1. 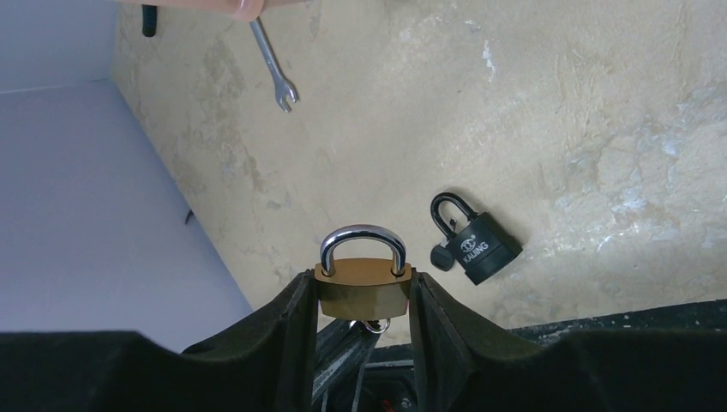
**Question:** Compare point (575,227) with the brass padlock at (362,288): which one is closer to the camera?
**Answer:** The brass padlock at (362,288)

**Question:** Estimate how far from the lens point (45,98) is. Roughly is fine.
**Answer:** 72 cm

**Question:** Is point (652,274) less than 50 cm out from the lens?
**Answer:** Yes

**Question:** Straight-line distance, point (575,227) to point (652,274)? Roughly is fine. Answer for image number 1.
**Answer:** 6 cm

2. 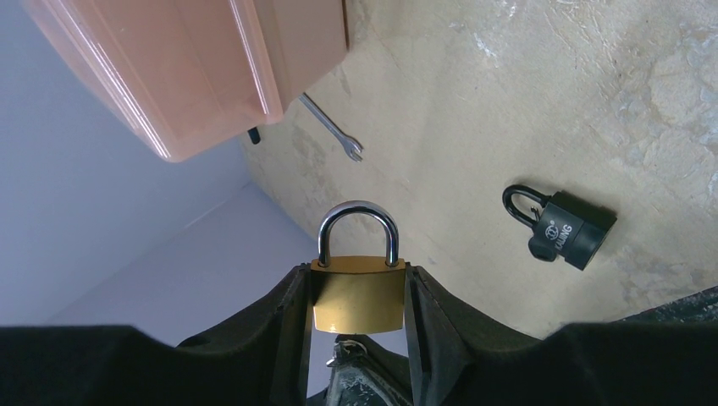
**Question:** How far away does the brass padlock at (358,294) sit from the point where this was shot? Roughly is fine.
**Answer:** 14 cm

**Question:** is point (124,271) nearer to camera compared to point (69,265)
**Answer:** No

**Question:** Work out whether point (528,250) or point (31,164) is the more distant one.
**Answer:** Point (31,164)

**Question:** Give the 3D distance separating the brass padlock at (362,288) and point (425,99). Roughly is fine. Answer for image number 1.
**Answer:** 23 cm

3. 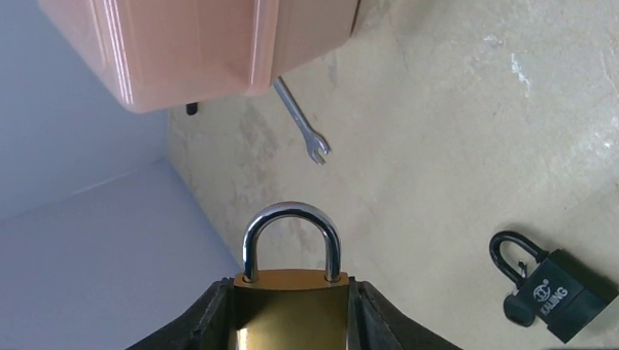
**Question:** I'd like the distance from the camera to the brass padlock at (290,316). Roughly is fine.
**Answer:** 14 cm

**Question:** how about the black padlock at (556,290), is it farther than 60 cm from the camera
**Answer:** No

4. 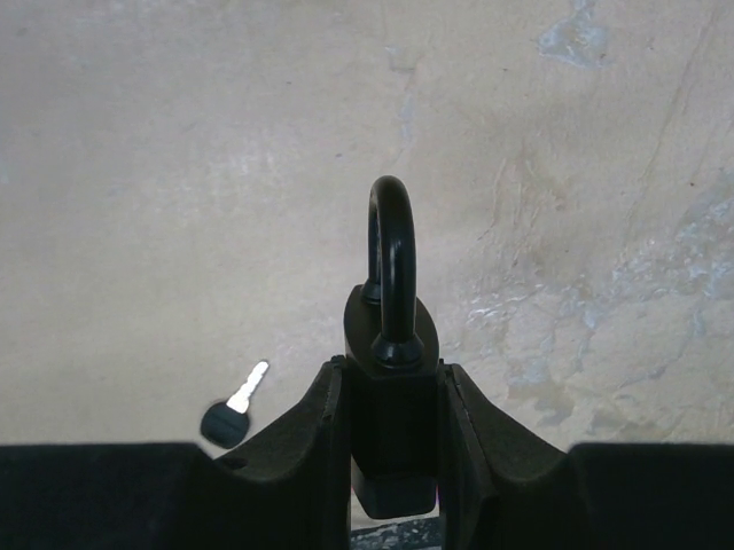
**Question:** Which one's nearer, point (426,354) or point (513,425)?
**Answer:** Point (513,425)

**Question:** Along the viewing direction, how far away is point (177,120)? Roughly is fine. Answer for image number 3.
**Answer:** 84 cm

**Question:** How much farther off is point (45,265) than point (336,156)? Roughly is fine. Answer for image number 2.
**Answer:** 15 cm

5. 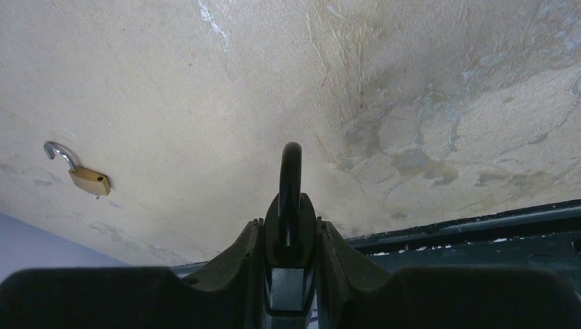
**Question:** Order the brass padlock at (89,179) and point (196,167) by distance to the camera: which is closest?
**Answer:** Point (196,167)

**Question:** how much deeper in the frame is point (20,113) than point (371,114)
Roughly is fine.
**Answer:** 8 cm

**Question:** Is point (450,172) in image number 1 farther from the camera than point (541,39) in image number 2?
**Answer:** Yes

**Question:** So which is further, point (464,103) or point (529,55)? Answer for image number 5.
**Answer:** Point (464,103)

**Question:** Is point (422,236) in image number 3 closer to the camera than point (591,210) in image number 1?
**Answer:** No

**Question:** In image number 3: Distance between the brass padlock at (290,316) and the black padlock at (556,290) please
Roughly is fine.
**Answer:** 25 cm

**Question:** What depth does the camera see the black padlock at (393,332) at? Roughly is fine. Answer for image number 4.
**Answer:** 12 cm

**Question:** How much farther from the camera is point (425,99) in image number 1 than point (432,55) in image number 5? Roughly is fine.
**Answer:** 20 cm

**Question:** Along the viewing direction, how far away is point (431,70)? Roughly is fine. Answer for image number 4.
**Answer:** 22 cm

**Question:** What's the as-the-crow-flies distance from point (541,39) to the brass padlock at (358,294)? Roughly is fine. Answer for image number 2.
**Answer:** 21 cm

